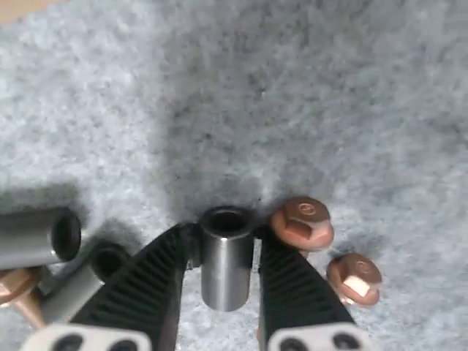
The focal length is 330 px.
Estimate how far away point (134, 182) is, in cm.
11.2
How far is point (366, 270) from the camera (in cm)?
11.9
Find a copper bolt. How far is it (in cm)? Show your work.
Position in the image: (353, 276)
Edge pixels: (327, 275), (380, 283)
Apparent size = √((380 − 327)² + (283 − 275)²) = 54 px
Real size ≈ 1.9 cm
Depth = focal length × real size ÷ apparent size = 330 × 1.9 ÷ 54 = 11.6 cm
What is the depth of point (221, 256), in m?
0.10
